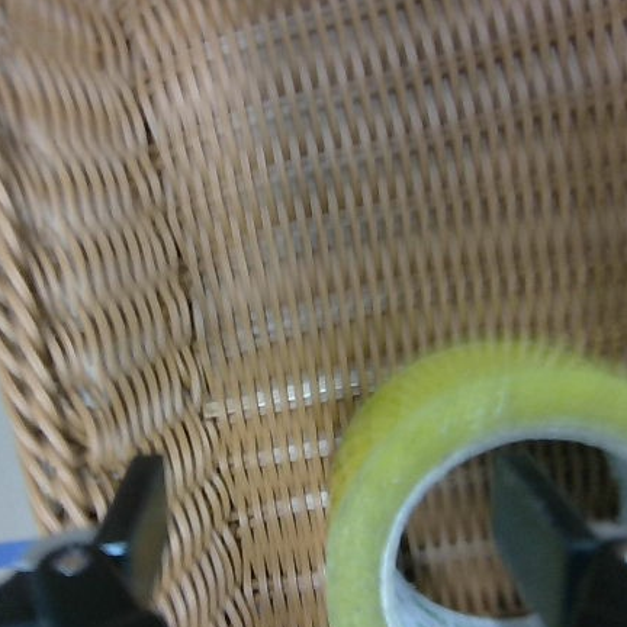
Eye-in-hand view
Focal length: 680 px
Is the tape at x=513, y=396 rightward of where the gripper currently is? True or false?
true
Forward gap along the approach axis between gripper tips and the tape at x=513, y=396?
2 centimetres.
